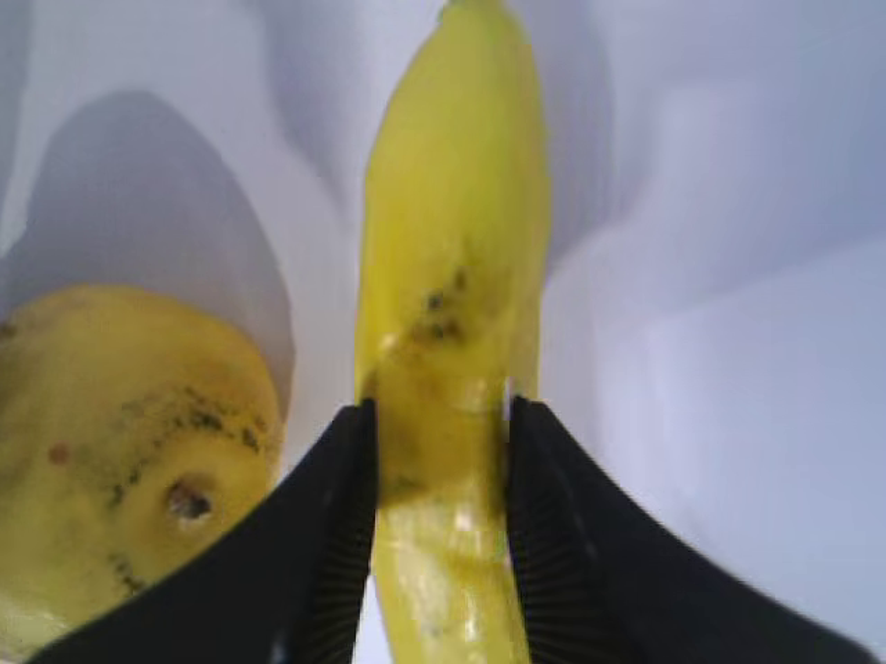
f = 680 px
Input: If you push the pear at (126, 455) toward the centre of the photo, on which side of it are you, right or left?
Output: Left
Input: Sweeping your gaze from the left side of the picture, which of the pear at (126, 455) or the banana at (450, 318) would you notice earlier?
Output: The pear
